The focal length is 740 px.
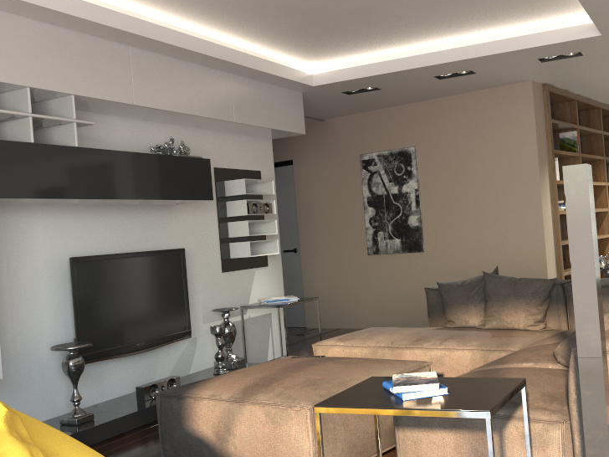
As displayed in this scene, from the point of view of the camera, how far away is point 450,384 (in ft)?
8.32

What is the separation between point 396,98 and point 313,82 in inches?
48.8

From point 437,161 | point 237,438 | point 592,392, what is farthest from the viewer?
point 437,161

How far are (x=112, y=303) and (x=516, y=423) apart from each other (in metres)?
3.21

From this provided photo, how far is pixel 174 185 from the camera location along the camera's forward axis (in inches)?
212

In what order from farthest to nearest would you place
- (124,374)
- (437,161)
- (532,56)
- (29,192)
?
(437,161), (532,56), (124,374), (29,192)

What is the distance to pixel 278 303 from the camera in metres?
6.47

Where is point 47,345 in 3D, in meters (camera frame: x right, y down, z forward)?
(-1.61, 0.73, 4.83)

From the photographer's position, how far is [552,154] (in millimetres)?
7321

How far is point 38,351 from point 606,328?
340 centimetres

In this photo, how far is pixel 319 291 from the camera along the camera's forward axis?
8.98 metres

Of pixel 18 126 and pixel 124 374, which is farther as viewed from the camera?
pixel 124 374

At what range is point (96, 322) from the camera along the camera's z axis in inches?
197

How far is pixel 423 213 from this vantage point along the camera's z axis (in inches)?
315

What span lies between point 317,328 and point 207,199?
12.2 feet

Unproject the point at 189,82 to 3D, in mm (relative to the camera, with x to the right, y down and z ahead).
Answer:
(-850, -1092, 5625)

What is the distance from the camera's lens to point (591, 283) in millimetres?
2117

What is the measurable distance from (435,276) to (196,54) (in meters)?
3.77

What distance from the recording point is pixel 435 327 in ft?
16.5

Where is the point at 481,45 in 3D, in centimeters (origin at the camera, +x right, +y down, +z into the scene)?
(147, -152, 599)

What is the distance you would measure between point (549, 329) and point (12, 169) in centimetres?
333

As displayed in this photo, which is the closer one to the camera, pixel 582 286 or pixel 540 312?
pixel 582 286

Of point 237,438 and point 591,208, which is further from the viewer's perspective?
point 237,438
